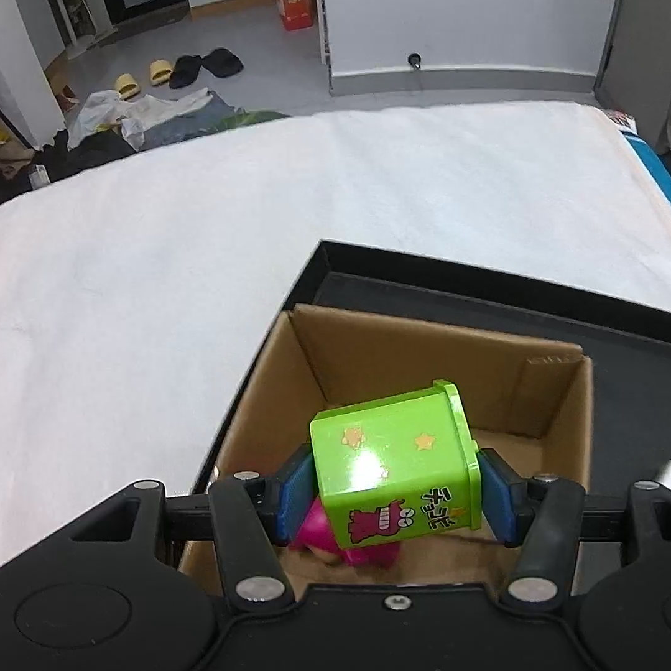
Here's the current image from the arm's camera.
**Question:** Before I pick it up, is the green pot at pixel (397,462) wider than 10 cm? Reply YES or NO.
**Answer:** NO

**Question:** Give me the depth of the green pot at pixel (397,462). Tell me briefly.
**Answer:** Its depth is about 12.2 cm.

